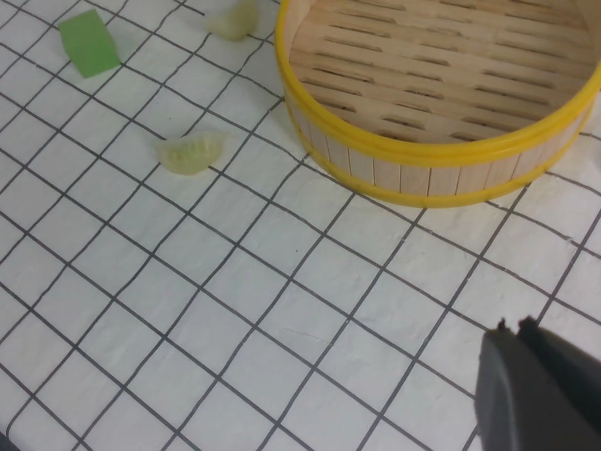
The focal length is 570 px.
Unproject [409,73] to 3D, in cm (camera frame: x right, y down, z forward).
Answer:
(7.9, -11.0, 41.5)

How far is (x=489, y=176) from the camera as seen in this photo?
36.1cm

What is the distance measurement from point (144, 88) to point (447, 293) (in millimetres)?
303

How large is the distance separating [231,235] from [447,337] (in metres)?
0.163

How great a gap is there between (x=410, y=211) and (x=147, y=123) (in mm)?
227

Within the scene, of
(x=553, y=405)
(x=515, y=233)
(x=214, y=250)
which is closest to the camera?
(x=553, y=405)

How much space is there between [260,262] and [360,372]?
10.2 centimetres

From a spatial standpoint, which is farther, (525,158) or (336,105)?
(336,105)

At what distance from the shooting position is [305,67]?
0.428 metres

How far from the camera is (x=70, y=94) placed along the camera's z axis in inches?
19.50

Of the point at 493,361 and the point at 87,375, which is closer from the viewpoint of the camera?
the point at 493,361

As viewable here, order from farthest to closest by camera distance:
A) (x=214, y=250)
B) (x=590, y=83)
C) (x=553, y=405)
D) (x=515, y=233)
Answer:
(x=214, y=250), (x=515, y=233), (x=590, y=83), (x=553, y=405)

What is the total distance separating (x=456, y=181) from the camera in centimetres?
36.3

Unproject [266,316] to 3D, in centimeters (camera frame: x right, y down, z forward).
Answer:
(-2.3, 6.0, 37.5)

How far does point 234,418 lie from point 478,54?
11.83 inches

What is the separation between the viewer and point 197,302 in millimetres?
387

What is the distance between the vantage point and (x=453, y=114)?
0.390 metres

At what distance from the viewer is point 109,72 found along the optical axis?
0.499 meters

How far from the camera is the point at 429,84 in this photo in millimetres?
405

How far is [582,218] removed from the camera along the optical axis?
372 mm

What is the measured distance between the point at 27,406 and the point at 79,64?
0.282 metres

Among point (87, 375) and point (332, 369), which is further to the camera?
point (87, 375)

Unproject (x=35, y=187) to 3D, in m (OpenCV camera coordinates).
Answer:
(-0.212, -0.030, 0.455)
